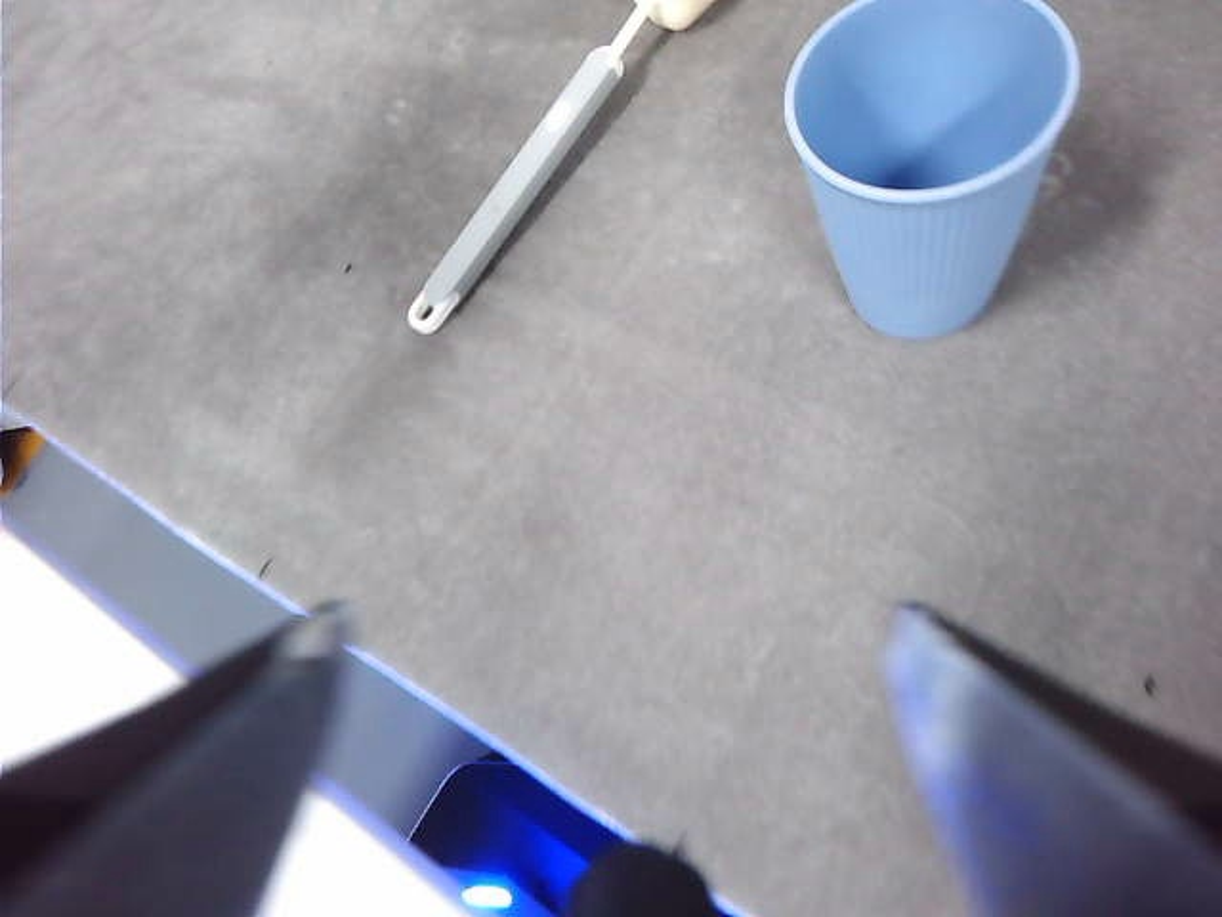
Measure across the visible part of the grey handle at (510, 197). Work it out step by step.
Actual span ~ 16.4 cm
Endpoints: (415, 330), (614, 53)
Span in the image = sqrt((614 - 415)**2 + (330 - 53)**2) = 341 px
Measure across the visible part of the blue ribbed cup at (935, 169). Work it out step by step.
Actual span ~ 6.5 cm
Endpoints: (806, 169), (1043, 169)
Span in the image = 1043 - 806 = 237 px
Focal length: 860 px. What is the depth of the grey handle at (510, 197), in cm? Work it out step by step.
Depth = focal length * actual span / span in the image = 860 * 16.4 / 341 = 41.4 cm
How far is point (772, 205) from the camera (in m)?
0.384
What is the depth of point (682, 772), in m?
0.306
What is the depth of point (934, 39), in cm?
28.4
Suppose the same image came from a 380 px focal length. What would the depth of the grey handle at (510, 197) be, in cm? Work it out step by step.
Depth = focal length * actual span / span in the image = 380 * 16.4 / 341 = 18.3 cm
